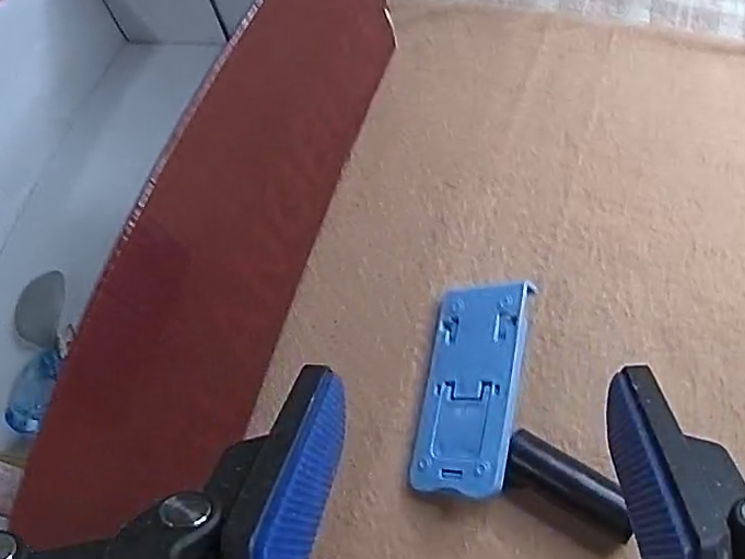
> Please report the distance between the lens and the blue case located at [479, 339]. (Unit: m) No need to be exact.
0.23 metres, roughly.
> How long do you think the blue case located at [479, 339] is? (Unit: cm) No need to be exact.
Probably 7 centimetres.
